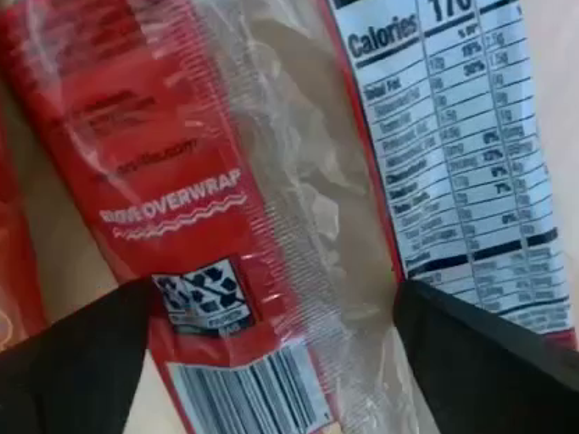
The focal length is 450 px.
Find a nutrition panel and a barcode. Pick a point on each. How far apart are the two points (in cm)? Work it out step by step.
Nutrition panel: pixel (453, 152), depth ≈ 9.4 cm
Barcode: pixel (252, 399), depth ≈ 10.6 cm
Gap in the image plane ≈ 7.0 cm
Depth gap = 10.6 - 9.4 = 1.2 cm
Straight-line distance = √(gap in the image plane² + depth gap²) = √(7.0² + 1.2²) = 7.1 cm
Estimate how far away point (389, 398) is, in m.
0.113
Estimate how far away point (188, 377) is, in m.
0.106
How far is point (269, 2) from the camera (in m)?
0.086
